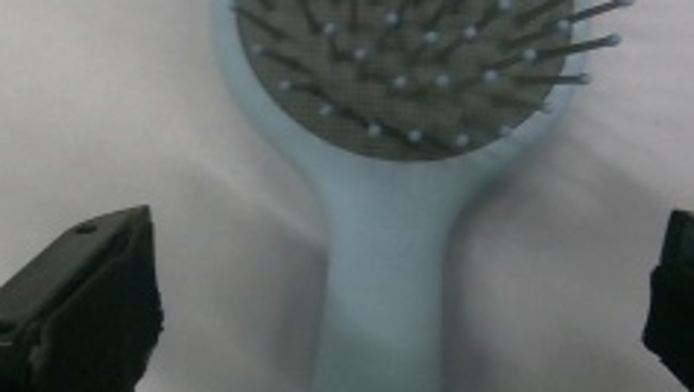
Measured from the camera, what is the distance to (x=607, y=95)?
0.448ft

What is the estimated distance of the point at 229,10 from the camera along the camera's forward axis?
10.1cm

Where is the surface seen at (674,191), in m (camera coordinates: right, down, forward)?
(0.069, -0.001, 0.135)

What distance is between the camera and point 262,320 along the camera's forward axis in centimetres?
12.7

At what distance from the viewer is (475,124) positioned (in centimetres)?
11.4

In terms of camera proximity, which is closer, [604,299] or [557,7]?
[557,7]

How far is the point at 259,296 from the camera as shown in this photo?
12.8cm

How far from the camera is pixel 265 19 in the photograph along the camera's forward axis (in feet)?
0.321

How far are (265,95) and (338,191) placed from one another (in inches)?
0.85

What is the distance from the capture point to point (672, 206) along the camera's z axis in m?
0.134

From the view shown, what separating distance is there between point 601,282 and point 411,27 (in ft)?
0.230

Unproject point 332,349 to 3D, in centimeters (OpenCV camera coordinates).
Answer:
(-0.3, 2.7, 11.0)

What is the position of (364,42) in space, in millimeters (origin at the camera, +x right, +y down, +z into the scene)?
(3, -23, 97)

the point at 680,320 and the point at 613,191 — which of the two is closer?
the point at 680,320

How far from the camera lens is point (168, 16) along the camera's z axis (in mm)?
134

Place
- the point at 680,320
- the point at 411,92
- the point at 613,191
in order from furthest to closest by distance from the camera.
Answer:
the point at 613,191 → the point at 411,92 → the point at 680,320

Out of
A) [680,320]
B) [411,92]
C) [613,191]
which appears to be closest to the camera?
[680,320]

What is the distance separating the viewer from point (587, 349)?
0.425 ft

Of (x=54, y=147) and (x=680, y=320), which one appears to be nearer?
(x=680, y=320)

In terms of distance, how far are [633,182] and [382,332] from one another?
6.6 cm

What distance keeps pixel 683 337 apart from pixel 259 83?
7.8 centimetres

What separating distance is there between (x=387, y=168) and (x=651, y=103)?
6.4 centimetres

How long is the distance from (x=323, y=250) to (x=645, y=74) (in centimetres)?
7.9
